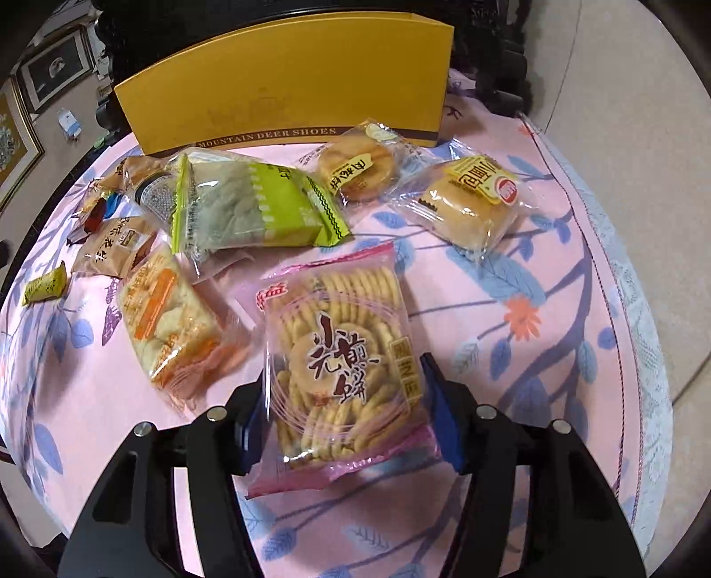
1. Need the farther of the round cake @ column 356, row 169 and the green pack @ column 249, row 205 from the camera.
The round cake sits farther back.
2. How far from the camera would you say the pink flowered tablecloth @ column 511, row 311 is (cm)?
Roughly 13.5cm.
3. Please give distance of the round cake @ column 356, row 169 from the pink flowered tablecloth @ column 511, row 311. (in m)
Close to 0.127m.
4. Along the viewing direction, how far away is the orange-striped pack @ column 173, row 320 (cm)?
Its depth is about 10.5cm.
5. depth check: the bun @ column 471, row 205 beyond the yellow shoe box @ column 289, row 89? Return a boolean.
false
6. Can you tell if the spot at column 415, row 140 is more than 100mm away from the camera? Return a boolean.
true
